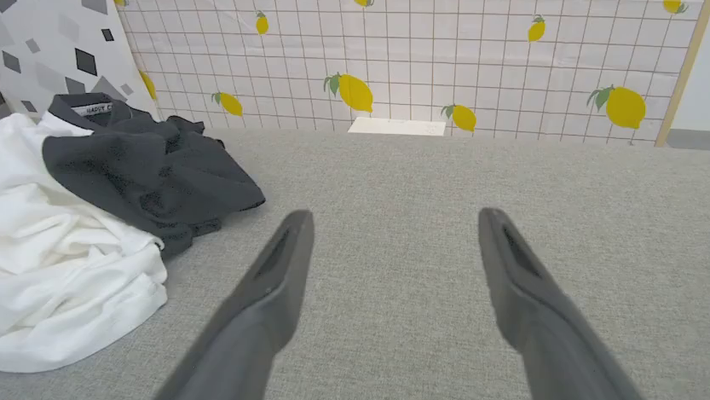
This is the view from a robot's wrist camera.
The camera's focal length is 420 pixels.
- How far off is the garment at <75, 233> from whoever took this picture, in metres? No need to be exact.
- approximately 0.28 metres
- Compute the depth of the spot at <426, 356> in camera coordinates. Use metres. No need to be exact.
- approximately 0.24 metres
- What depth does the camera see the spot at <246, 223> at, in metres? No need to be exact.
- approximately 0.36 metres
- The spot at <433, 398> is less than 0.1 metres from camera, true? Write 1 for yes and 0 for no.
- 0
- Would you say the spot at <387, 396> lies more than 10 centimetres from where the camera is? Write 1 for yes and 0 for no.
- 1
